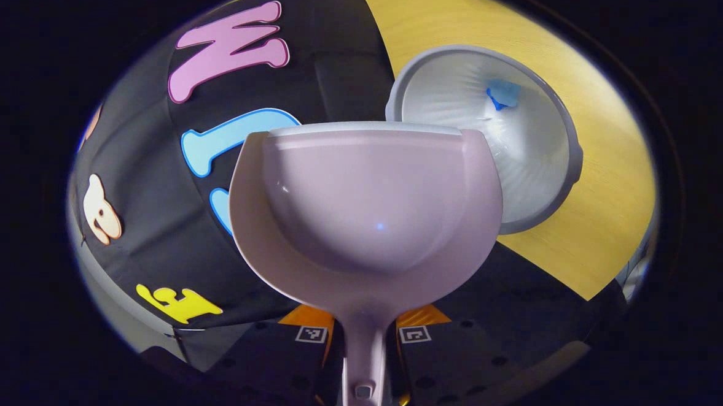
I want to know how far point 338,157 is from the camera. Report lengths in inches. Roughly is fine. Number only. 6
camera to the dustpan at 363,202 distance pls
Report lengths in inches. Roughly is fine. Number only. 6
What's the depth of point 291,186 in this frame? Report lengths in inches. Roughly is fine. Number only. 6
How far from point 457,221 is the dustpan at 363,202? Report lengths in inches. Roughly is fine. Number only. 3
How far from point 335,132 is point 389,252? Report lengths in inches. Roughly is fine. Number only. 4
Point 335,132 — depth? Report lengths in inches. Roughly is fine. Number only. 6
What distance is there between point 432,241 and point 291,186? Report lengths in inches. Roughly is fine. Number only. 5
